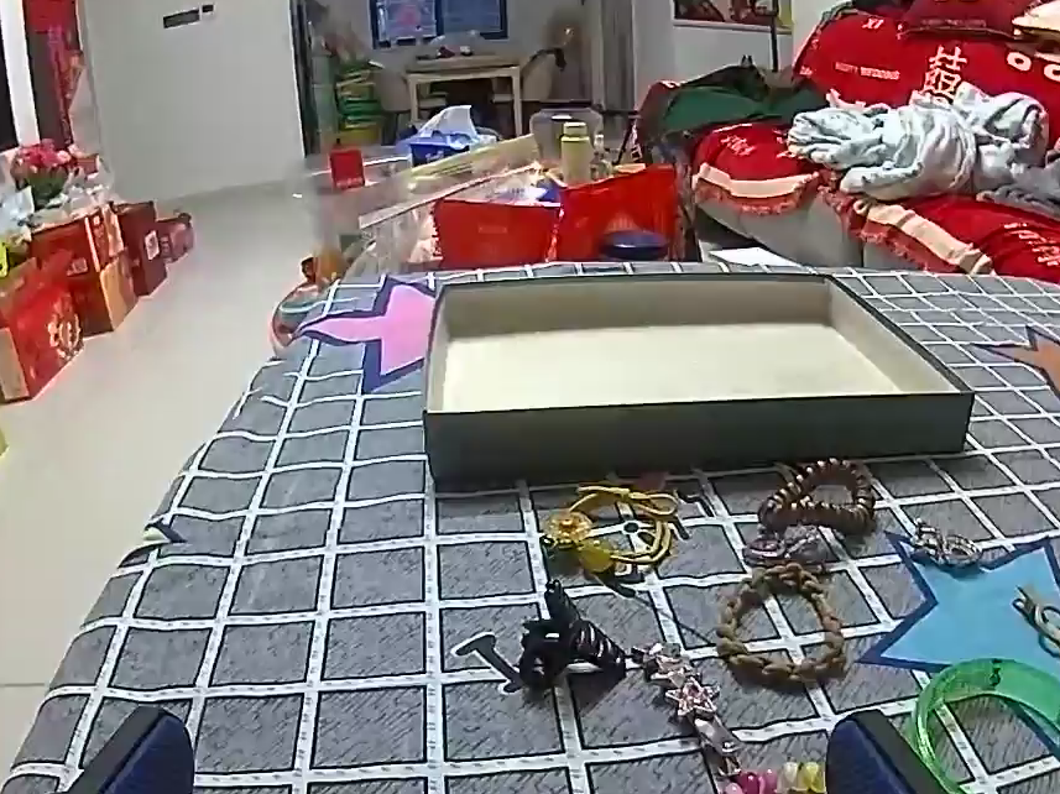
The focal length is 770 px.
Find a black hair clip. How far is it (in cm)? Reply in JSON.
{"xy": [564, 640], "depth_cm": 24.9}
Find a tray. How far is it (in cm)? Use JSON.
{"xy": [585, 377], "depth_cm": 45.2}
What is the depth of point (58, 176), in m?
2.497
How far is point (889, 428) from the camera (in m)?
0.356
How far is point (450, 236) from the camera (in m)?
0.952
